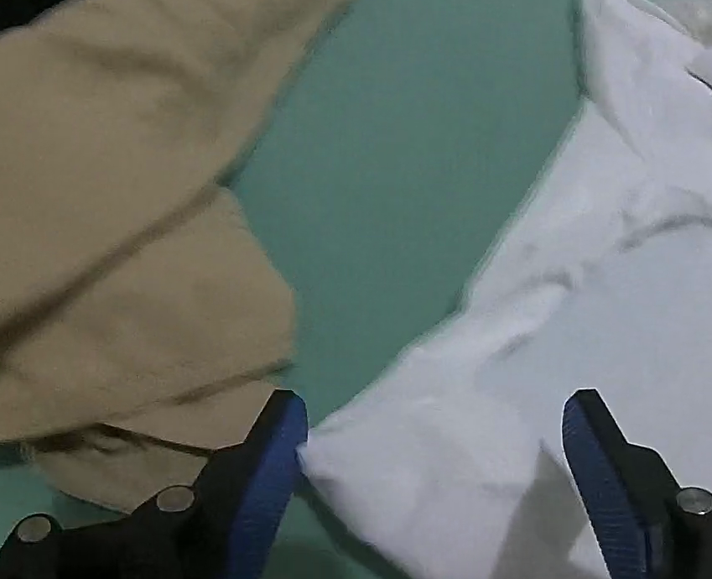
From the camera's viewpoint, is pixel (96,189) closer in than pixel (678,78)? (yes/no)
yes

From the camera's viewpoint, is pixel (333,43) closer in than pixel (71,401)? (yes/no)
no

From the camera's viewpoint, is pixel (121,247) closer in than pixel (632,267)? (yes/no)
yes

